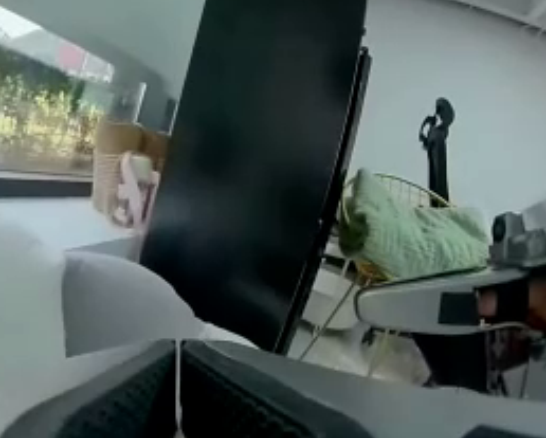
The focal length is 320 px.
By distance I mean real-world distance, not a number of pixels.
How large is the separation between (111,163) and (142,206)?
0.14m

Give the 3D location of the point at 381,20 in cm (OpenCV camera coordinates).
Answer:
(114.4, -184.7, 280.7)

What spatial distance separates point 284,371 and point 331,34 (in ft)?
2.15

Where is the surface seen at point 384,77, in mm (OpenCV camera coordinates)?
(1078, -1269, 2860)

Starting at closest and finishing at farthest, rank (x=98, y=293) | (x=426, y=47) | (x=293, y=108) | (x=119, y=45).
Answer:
(x=98, y=293) → (x=293, y=108) → (x=119, y=45) → (x=426, y=47)

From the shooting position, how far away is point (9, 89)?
559mm

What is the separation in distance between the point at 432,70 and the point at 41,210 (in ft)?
10.81

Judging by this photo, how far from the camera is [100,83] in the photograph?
0.86 m

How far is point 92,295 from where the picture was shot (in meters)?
0.35

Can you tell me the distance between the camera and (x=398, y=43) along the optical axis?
281.3cm

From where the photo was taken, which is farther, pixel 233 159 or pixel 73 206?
pixel 73 206

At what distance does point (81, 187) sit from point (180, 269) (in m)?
0.45

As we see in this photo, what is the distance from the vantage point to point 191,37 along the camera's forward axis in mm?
1025

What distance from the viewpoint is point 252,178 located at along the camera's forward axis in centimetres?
63.8

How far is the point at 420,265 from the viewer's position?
29.94 inches

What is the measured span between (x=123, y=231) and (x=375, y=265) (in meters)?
0.60

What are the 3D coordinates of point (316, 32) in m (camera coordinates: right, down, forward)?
(0.104, -0.367, 0.595)

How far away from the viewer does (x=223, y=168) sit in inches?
25.31

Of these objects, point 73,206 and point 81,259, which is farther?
point 73,206

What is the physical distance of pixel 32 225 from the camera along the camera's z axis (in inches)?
19.85

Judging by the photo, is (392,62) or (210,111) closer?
(210,111)

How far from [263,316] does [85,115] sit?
0.79 m

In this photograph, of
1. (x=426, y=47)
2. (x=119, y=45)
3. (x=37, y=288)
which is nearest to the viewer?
(x=37, y=288)
